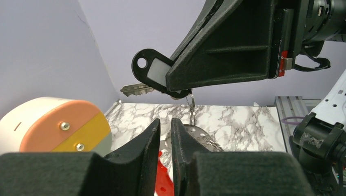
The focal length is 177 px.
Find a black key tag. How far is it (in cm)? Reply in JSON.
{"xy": [153, 71], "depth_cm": 12.1}
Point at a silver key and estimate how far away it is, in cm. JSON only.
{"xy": [136, 88], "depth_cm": 12.2}
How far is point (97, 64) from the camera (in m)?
0.803
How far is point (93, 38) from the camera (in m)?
0.781
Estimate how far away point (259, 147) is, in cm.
51.8
